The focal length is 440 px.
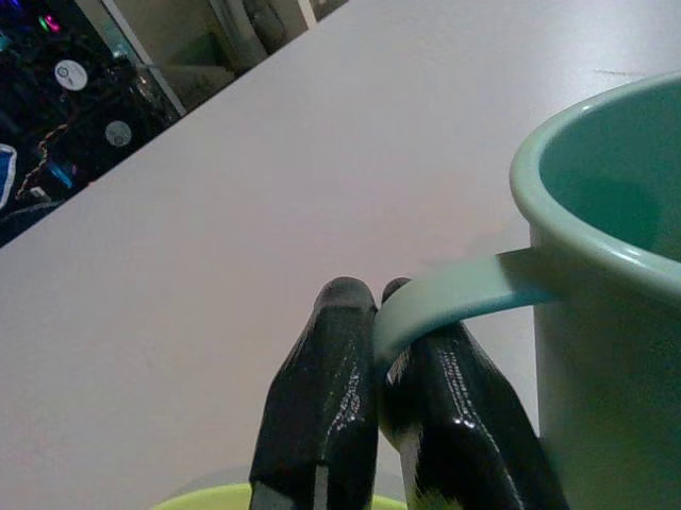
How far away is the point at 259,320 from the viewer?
0.784 ft

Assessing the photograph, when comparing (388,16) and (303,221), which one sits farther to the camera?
(388,16)

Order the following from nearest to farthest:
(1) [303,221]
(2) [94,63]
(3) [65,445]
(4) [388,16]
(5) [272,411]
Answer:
(5) [272,411], (3) [65,445], (1) [303,221], (4) [388,16], (2) [94,63]

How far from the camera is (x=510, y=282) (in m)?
0.070

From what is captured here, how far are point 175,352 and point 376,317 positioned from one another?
0.665ft

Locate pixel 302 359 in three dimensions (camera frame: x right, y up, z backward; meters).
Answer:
(-0.007, -0.016, -0.067)

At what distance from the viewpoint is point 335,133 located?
1.178 ft

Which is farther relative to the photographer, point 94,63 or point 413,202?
point 94,63

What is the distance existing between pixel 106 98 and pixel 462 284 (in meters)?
0.915

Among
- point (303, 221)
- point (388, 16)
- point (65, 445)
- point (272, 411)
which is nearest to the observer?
point (272, 411)

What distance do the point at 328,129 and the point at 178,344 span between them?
0.215 meters

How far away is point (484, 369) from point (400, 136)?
0.908ft

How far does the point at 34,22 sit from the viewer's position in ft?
2.640

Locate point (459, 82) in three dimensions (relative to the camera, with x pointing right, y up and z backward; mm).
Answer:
(92, 139, -345)

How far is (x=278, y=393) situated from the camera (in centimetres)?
6.6

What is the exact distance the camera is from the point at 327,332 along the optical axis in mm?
68

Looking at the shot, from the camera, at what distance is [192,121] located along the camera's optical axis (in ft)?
1.660

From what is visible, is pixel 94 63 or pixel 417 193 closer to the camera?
pixel 417 193

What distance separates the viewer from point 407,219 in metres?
0.255

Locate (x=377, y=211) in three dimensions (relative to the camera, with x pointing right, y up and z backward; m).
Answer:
(0.020, 0.027, -0.268)

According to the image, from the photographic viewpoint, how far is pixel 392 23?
0.491 meters

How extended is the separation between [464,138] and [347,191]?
86 millimetres

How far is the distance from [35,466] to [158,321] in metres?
0.094
